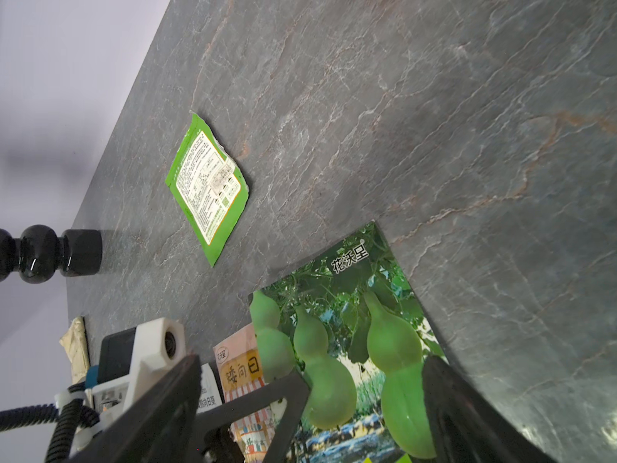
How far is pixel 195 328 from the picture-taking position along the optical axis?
1.001ft

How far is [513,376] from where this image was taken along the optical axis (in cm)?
12.8

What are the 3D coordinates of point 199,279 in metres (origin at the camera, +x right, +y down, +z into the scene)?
(-0.127, 0.051, 0.303)

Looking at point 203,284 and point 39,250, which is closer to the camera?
point 203,284

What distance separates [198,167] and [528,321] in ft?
1.020

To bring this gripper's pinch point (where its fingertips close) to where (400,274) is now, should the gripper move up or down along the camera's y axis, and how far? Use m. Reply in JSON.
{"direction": "up", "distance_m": 0.024}

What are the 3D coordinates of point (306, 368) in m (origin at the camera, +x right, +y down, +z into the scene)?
(-0.001, 0.082, 0.170)

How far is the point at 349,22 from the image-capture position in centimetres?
18.6

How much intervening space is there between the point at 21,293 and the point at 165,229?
2.246ft

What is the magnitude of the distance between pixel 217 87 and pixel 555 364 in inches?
13.59

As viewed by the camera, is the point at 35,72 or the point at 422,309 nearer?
the point at 422,309

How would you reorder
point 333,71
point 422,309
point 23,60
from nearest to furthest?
1. point 422,309
2. point 333,71
3. point 23,60

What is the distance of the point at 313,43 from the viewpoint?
205 mm

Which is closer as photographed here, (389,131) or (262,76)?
(389,131)

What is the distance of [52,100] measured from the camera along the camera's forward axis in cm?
45.0

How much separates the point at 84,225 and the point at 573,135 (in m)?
0.833

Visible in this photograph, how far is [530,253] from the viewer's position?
12.4 cm

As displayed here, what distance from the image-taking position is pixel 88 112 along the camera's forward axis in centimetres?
48.7

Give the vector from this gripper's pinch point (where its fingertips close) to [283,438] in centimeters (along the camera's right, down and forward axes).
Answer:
(-1.5, 5.7, 4.8)

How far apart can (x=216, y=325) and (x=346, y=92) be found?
0.803 feet

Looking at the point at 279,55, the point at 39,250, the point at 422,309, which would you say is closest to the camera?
the point at 422,309

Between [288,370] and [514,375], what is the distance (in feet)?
0.406

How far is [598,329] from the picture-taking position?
0.111m

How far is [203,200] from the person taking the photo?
29.2 cm

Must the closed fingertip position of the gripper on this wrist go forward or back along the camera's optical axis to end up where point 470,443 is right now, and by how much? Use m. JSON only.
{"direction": "back", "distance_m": 0.033}

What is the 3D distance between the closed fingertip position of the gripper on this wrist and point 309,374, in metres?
0.080

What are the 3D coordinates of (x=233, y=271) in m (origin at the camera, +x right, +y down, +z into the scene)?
(-0.077, 0.038, 0.265)
